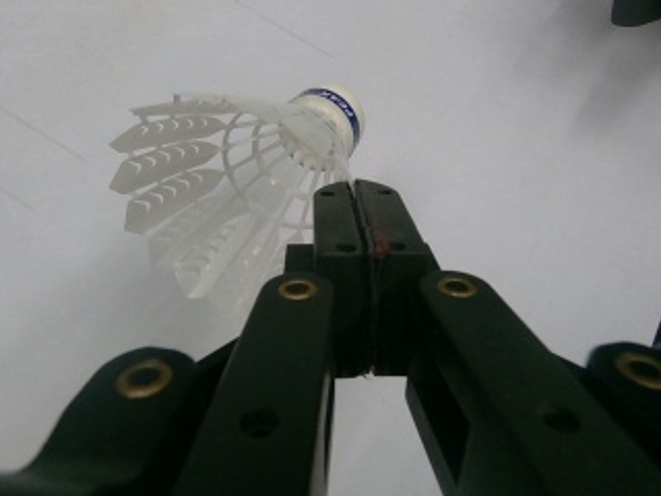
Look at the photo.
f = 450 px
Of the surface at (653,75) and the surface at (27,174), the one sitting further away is the surface at (653,75).
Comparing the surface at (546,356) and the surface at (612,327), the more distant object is the surface at (612,327).
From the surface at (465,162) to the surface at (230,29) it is 14 cm.
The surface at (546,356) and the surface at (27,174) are 22 cm apart.
